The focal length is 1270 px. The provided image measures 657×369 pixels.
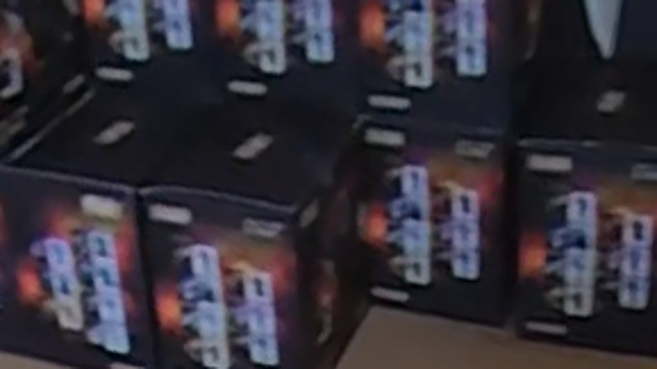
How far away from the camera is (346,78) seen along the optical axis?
58.7 cm

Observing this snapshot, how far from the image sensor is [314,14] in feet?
1.892

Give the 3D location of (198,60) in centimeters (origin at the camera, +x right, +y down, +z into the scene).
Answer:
(-6.2, -6.0, 60.9)

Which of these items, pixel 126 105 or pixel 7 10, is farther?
pixel 126 105

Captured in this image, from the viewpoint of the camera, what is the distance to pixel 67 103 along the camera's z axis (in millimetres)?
611

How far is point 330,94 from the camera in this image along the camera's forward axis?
1.949 ft

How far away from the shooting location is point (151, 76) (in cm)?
62.6

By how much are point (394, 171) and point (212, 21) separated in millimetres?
111

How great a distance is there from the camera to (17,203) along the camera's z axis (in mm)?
567

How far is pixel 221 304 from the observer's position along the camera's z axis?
553 mm

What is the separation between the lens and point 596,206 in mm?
565

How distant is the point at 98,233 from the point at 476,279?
0.594 ft

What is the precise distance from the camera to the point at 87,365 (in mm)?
601

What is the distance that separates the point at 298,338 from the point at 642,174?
16.3 cm

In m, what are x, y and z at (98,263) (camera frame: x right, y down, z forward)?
(-0.102, 0.035, 0.565)

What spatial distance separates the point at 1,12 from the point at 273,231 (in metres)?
0.159

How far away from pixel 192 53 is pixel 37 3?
77mm

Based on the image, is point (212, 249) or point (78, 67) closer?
point (212, 249)

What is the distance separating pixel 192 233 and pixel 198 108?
0.101 m

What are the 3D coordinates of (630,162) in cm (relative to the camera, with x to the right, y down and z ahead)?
(12.8, -0.9, 54.6)
